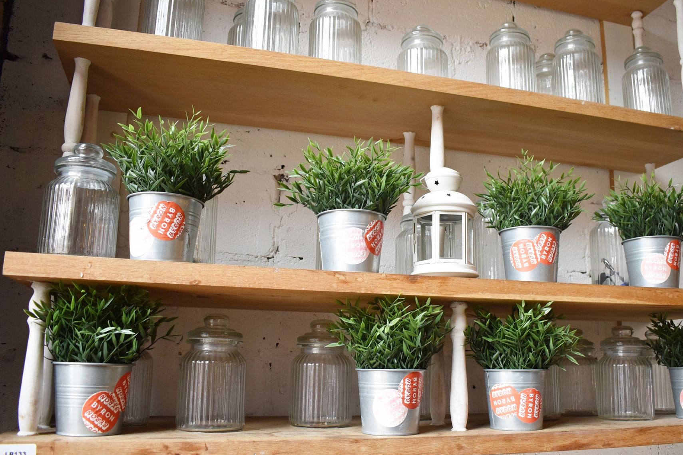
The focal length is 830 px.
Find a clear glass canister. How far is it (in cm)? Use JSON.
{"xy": [211, 380], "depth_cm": 150.4}
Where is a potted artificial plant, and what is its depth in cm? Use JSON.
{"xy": [96, 351], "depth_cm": 132.5}
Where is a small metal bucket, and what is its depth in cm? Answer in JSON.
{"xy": [90, 397], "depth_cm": 130.9}
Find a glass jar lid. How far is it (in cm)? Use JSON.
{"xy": [86, 159], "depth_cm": 142.1}
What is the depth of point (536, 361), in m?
1.486
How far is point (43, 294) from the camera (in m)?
1.340
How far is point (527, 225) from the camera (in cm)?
157.2
